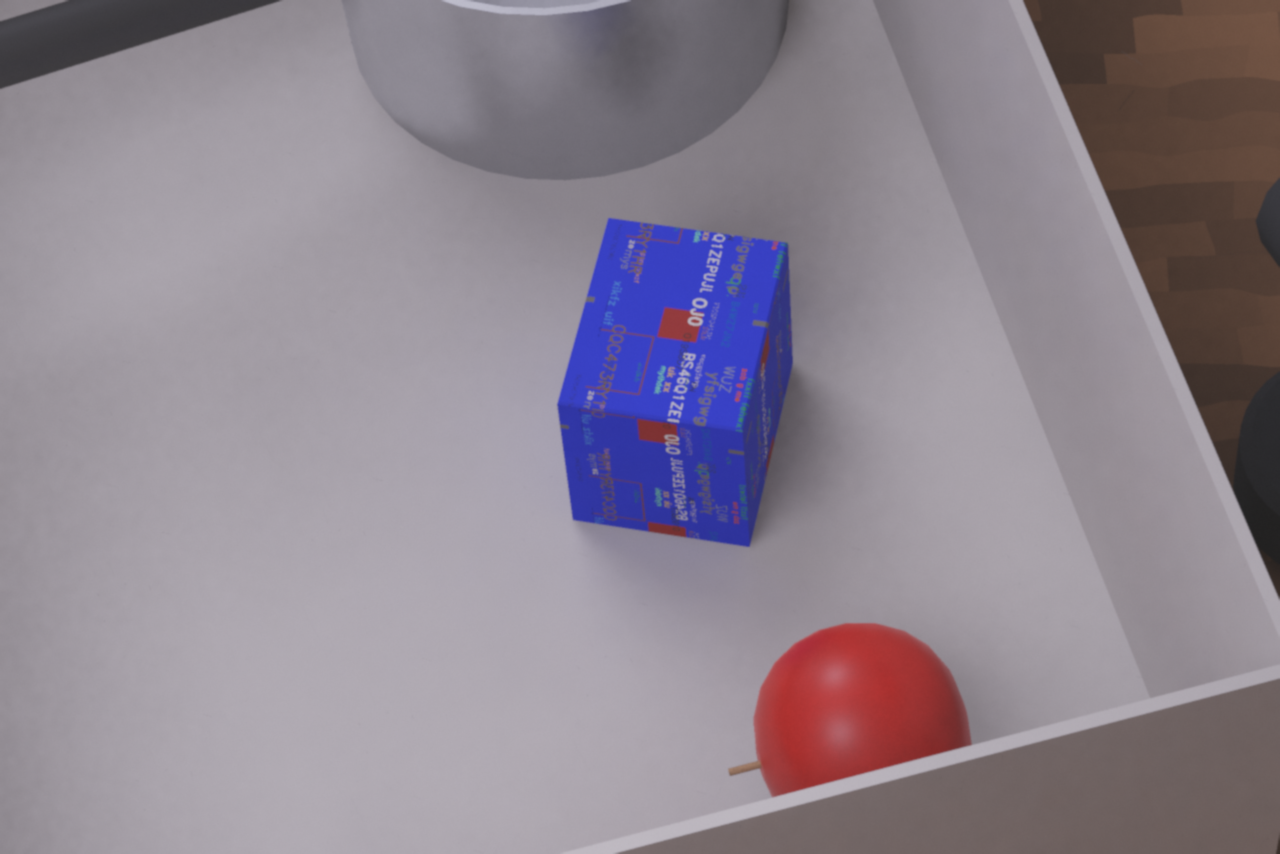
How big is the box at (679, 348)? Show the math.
True size ≈ 10.3 cm
Edge pixels: (652, 531), (698, 230)
Apparent size = √((698 − 652)² + (531 − 230)²) = 304 px
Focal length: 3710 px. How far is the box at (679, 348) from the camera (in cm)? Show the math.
Depth = focal length × true size ÷ apparent size = 3710 × 10.3 ÷ 304 = 125.7 cm
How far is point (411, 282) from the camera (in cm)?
132.0
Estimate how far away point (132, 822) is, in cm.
120.5
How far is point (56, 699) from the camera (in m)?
1.23
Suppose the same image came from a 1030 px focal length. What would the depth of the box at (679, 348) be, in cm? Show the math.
Depth = focal length × true size ÷ apparent size = 1030 × 10.3 ÷ 304 = 34.9 cm
